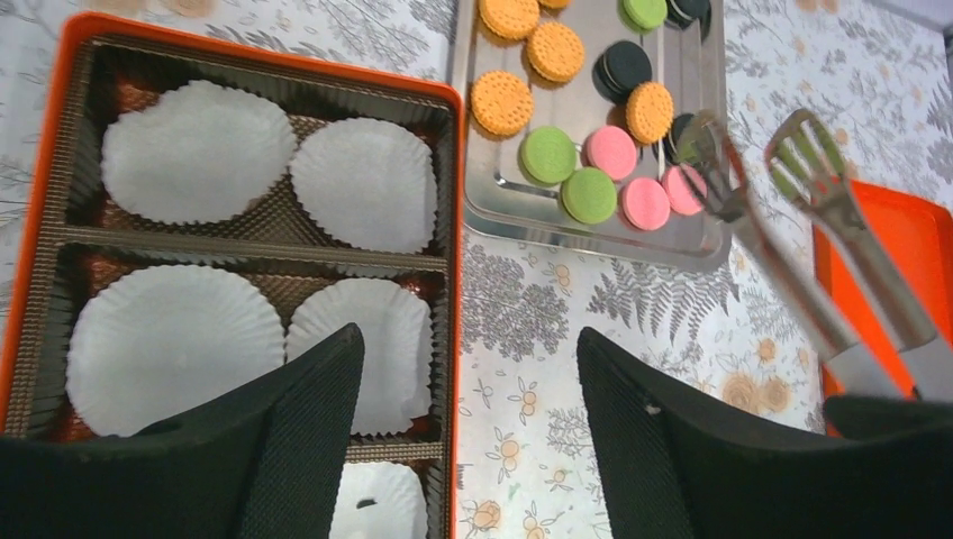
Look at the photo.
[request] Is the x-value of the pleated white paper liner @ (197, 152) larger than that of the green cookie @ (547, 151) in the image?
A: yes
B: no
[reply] B
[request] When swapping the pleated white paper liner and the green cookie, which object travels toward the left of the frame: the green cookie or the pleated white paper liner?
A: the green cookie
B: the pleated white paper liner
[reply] A
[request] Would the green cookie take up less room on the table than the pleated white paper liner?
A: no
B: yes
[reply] B
